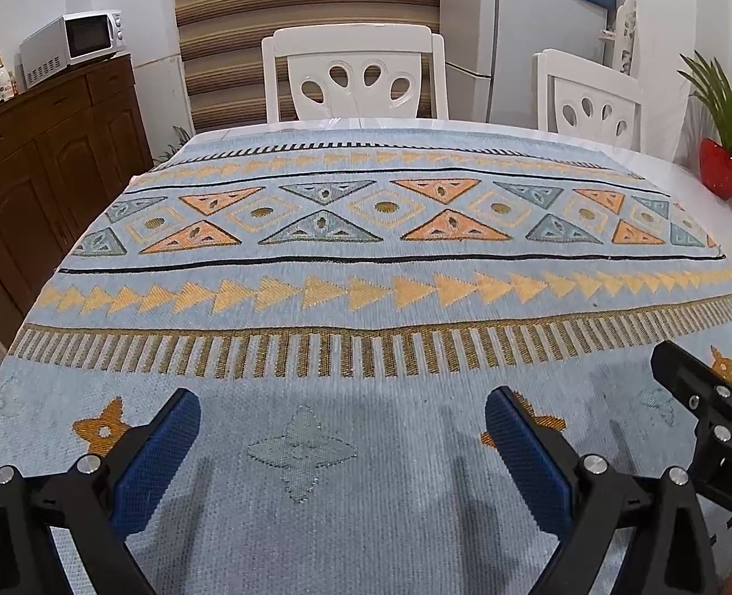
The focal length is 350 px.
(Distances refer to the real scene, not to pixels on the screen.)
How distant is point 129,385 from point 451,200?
0.905 feet

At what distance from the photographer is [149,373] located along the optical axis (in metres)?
0.16

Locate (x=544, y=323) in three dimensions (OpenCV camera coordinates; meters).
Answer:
(0.108, 0.016, 0.192)

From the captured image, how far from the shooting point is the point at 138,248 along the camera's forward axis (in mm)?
237

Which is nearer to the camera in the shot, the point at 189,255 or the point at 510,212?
the point at 189,255

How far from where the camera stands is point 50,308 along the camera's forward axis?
183 millimetres

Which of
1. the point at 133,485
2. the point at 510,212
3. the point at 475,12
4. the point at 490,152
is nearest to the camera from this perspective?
the point at 133,485

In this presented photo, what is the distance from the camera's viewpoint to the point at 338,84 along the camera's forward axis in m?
0.67

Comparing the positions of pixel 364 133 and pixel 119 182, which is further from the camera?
pixel 119 182

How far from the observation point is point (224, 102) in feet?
4.99

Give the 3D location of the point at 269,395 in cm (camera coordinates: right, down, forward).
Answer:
(-4.5, 4.6, 15.6)

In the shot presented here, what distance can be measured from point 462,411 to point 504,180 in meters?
0.26

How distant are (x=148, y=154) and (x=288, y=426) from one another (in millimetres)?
1871

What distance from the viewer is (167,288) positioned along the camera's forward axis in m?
0.20

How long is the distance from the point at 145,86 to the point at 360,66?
5.015ft

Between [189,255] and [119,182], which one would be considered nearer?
[189,255]

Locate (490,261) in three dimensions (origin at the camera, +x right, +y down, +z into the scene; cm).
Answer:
(8.8, -2.5, 23.4)

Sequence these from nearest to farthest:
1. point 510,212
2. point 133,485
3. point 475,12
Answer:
point 133,485 < point 510,212 < point 475,12

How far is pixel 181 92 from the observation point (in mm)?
1421

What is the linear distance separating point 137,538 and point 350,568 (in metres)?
0.09

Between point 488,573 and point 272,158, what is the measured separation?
38.7 cm

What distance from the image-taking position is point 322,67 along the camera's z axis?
584mm

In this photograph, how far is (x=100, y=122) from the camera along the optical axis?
100.9cm
